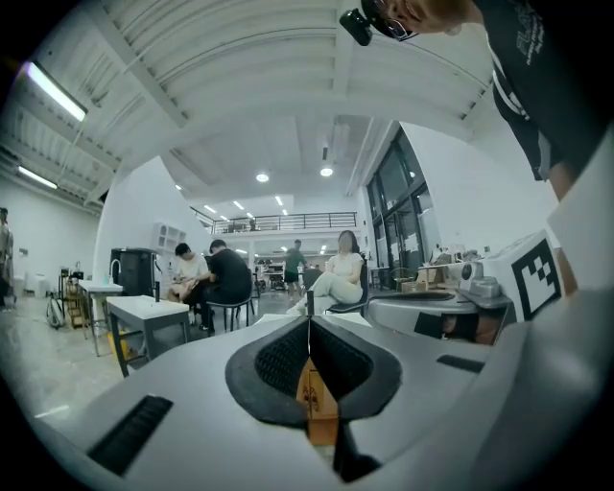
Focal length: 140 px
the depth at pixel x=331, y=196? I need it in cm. 687.7
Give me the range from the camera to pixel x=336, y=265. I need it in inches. 62.4
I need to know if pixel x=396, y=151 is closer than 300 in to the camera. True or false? true
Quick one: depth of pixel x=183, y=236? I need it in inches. 132.5
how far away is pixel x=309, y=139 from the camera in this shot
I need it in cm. 453.8
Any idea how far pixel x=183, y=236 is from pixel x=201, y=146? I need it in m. 3.737
